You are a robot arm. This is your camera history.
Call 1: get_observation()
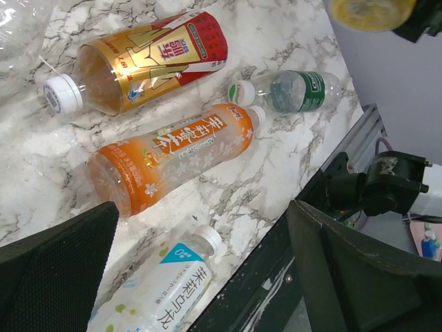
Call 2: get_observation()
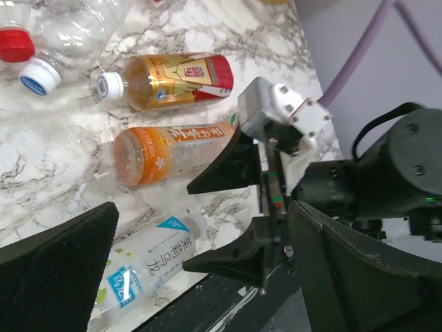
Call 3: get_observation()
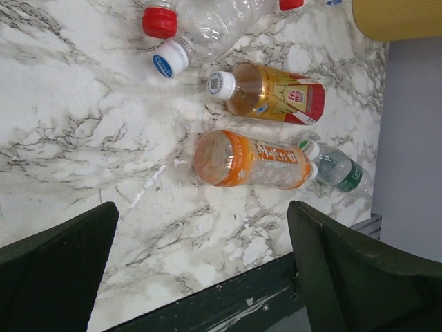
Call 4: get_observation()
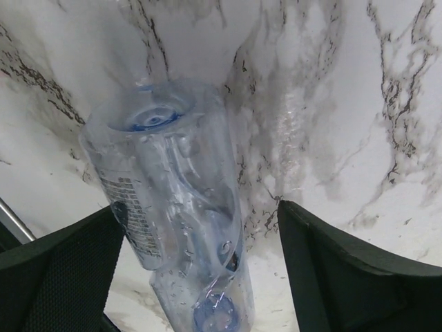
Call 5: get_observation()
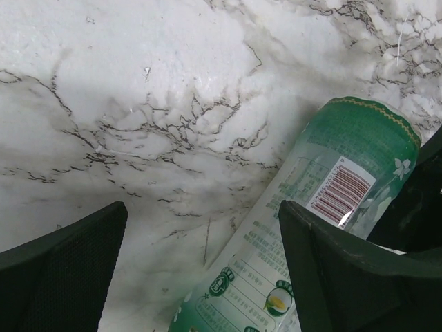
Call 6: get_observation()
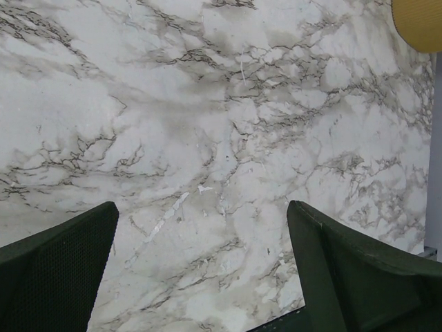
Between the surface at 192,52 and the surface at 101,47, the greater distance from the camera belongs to the surface at 192,52.
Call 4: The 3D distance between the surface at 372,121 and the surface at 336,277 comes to 9.4 cm.
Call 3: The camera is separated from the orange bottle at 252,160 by 34.2 cm.
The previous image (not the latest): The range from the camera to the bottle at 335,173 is 15.6 cm.
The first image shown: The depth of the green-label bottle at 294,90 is 41.5 cm.
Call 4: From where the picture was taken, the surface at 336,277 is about 8.7 cm away.
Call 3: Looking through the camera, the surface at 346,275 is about 8.8 cm away.
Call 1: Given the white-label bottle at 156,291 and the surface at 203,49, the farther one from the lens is the surface at 203,49.
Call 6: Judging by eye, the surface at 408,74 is 59.0 cm from the camera.
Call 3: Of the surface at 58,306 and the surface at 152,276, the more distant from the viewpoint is the surface at 152,276.
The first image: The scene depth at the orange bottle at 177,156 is 26.6 cm.
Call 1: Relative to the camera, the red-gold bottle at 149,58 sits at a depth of 25.8 cm.
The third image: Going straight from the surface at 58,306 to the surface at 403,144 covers 85.0 cm.
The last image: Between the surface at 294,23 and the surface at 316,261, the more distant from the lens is the surface at 294,23.
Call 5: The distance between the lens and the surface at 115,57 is 13.5 cm.
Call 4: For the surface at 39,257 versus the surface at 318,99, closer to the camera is the surface at 39,257.
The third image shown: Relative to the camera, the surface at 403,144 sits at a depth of 76.2 cm.
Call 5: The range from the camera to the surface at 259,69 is 17.7 cm.
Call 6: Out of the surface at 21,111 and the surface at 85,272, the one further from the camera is the surface at 21,111.
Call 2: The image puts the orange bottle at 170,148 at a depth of 33.2 cm.
